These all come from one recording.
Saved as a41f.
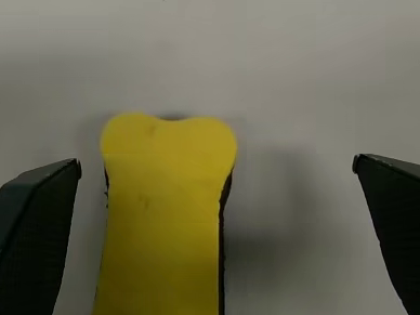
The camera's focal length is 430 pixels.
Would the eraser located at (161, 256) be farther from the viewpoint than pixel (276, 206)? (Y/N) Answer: N
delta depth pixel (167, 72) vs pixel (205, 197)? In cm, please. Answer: 3.5
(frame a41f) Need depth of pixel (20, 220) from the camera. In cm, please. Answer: 6.7
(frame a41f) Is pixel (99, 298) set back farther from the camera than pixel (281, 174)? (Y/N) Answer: N
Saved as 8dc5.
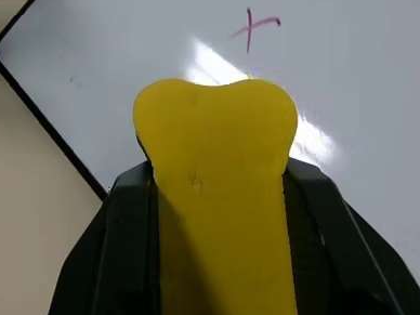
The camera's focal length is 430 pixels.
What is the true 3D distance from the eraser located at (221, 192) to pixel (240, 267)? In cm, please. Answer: 1.5
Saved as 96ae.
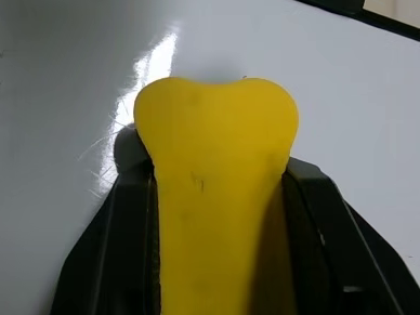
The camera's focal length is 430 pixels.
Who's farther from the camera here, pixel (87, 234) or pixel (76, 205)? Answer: pixel (76, 205)
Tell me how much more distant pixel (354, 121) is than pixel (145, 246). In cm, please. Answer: 6.2
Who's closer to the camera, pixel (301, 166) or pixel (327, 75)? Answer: pixel (301, 166)
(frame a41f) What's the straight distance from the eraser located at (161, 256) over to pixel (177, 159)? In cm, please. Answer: 2.6
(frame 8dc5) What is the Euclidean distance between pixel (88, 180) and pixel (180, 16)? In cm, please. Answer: 9.2
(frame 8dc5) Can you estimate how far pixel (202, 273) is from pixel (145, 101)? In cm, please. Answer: 3.9
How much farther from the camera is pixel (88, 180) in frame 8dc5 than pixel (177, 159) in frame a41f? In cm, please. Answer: 8.9
